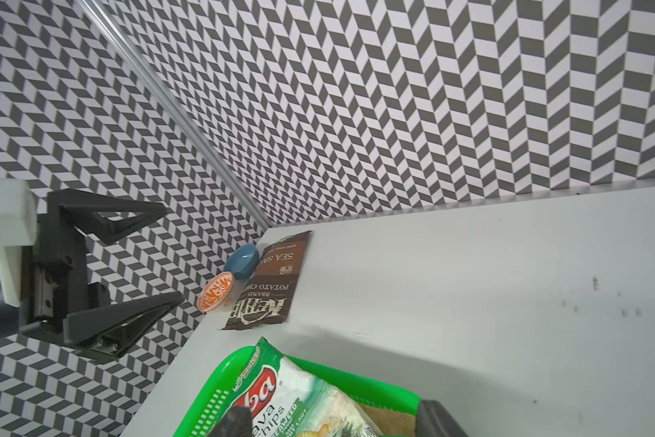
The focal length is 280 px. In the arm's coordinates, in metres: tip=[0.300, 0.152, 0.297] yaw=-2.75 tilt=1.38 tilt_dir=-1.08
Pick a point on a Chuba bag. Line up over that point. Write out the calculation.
Chuba bag: pixel (311, 424)
Spot straight below the gripper: below the picture
Error right in the picture: about -0.111 m
Error up in the picture: about 0.083 m
Picture right, in the arm's axes = (cos(yaw), sin(yaw)) = (cos(-2.75), sin(-2.75)) = (-0.924, -0.382)
Picture up, in the arm's axes = (-sin(yaw), cos(yaw)) = (0.382, -0.924)
Move = error right * picture right + error up * picture up = -0.111 * (-0.924, -0.382) + 0.083 * (0.382, -0.924) = (0.134, -0.034) m
Target = tip + move = (0.300, 0.152) + (0.134, -0.034) = (0.434, 0.118) m
Length of the move = sqrt(0.134^2 + (-0.034)^2) = 0.138 m
Already lined up (within 0.02 m)? 0.138 >= 0.02, so no
